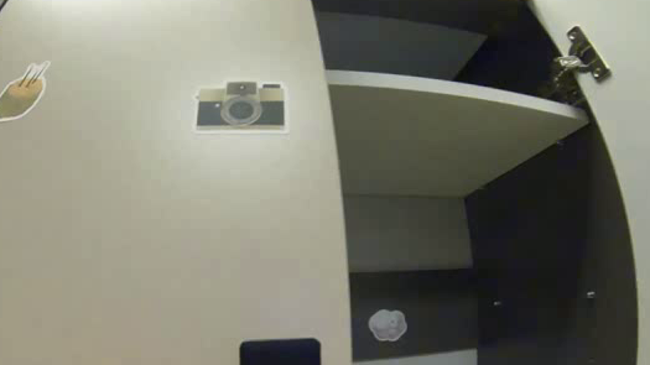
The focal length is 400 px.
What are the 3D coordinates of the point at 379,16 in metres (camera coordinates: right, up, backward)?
(0.065, 0.210, -0.401)

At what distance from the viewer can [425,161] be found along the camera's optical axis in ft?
1.341

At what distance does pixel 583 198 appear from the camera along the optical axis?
0.298 m

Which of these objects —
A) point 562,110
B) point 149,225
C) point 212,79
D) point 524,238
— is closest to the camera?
point 149,225

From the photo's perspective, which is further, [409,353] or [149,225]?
[409,353]

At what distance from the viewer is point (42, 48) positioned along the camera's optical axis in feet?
0.668

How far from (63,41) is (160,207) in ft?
0.526

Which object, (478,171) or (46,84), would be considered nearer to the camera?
(46,84)

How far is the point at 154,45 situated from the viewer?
213 millimetres

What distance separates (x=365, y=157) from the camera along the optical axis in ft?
1.297

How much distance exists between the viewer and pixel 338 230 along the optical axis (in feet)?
0.596

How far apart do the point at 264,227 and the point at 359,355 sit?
338 millimetres

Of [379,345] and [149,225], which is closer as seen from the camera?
[149,225]

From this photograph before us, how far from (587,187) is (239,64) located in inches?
11.52

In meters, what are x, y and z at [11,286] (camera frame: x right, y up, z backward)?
(-0.152, -0.049, -0.142)

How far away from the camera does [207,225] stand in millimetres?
172

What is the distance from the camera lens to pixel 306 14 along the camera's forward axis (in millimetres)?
240

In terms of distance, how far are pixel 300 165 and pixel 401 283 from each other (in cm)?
33.7

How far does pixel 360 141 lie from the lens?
357 millimetres

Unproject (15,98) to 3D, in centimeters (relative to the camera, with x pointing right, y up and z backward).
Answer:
(-18.1, 7.3, -18.5)

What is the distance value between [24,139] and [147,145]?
7.8cm

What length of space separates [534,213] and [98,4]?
0.436 m

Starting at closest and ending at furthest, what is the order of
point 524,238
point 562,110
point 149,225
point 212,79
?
1. point 149,225
2. point 212,79
3. point 562,110
4. point 524,238
